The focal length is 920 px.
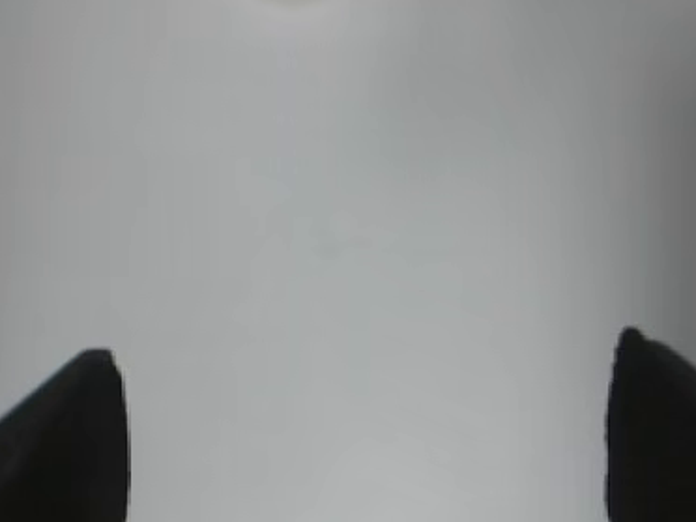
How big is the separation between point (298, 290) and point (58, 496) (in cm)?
32.6

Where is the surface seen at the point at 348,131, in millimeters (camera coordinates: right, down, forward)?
(0, -60, 421)

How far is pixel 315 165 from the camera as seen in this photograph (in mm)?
423

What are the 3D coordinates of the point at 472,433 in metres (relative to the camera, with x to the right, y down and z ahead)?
(0.056, 0.077, 0.414)

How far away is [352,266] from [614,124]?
13.4 cm

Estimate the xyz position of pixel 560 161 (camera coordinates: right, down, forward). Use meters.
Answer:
(0.095, -0.045, 0.408)

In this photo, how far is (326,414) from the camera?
16.63 inches

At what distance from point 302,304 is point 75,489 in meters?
0.321

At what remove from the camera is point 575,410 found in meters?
0.408

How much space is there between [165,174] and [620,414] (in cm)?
34.2

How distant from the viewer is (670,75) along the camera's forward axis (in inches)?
15.82

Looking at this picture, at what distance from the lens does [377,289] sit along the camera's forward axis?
41.9cm

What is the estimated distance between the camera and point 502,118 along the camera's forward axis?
0.412m

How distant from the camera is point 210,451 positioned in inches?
16.91

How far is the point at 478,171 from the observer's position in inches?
16.27

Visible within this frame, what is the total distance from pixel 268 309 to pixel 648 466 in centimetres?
32.5

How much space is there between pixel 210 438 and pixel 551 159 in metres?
0.201

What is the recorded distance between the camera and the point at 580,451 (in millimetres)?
407
